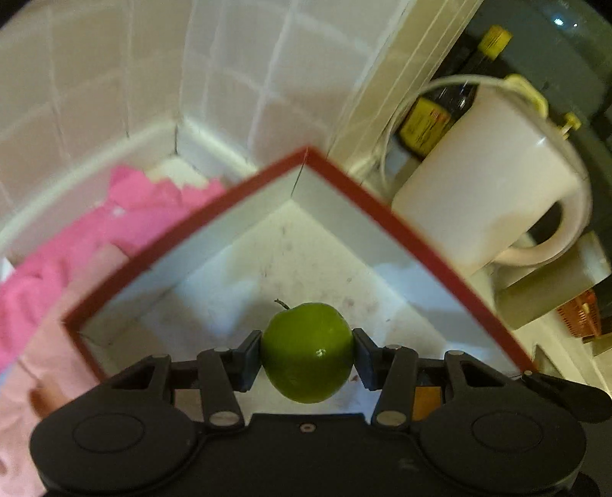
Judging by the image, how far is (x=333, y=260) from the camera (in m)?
0.253

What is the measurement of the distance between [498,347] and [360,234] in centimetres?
16.9

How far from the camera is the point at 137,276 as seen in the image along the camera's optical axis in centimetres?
14.8

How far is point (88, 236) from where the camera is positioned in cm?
19.6

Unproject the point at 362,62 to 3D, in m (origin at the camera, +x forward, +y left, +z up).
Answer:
(0.157, -0.039, 0.142)

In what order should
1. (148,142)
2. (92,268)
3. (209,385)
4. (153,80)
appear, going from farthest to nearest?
(148,142) → (153,80) → (92,268) → (209,385)

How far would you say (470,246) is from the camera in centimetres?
29.3

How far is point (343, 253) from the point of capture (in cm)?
26.0

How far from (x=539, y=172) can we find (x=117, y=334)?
38.4 cm

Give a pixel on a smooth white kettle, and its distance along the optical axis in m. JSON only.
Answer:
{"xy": [486, 199], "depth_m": 0.247}

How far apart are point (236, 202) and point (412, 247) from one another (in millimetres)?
140

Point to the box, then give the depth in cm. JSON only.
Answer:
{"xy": [421, 249], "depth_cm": 21.3}

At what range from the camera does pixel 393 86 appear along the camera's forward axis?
220mm

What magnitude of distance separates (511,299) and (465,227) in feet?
0.599

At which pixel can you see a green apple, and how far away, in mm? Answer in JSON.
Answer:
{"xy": [307, 352], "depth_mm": 122}

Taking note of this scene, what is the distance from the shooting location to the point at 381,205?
21.4 centimetres

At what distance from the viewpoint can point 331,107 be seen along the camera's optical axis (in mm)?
195

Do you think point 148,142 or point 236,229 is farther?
point 148,142

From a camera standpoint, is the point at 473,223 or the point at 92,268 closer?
the point at 92,268

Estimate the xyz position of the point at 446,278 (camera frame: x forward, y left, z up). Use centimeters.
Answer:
(21.4, -11.5, -0.9)
